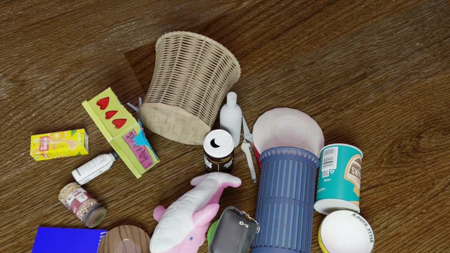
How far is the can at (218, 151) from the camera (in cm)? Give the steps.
Edge pixels: (219, 129), (219, 171)
Real size ≈ 10.2 cm
Size in the image = 171 − 129 = 42 px
Focal length ≈ 390 px
Depth = focal length × real size / size in the image = 390 × 10.2 / 42 = 94.7 cm
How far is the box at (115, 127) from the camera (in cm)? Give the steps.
Edge pixels: (96, 95), (150, 168)
Real size ≈ 20.9 cm
Size in the image = √((150 − 96)² + (168 − 95)²) = 91 px
Depth = focal length × real size / size in the image = 390 × 20.9 / 91 = 89.6 cm
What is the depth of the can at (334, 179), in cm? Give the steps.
Edge pixels: (331, 144), (327, 214)
Real size ≈ 16.5 cm
Size in the image = √((331 − 327)² + (214 − 144)²) = 70 px
Depth = focal length × real size / size in the image = 390 × 16.5 / 70 = 91.9 cm
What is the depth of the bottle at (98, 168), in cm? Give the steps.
Edge pixels: (75, 179), (117, 154)
Real size ≈ 12.2 cm
Size in the image = √((117 − 75)² + (179 − 154)²) = 49 px
Depth = focal length × real size / size in the image = 390 × 12.2 / 49 = 97.1 cm
